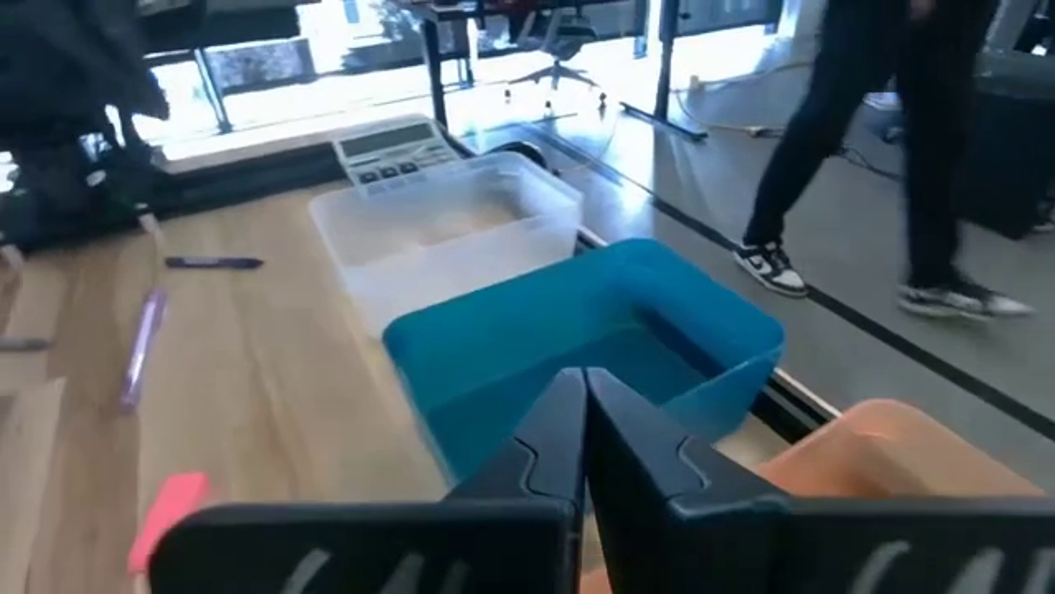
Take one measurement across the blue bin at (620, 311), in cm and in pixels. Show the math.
Real span: about 20.3 cm
Edge pixels: (405, 382), (778, 323)
Span in the image = sqrt((778 - 405)^2 + (382 - 323)^2) = 378 px
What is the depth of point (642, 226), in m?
2.243
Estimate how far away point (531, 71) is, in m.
3.525
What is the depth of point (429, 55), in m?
2.472
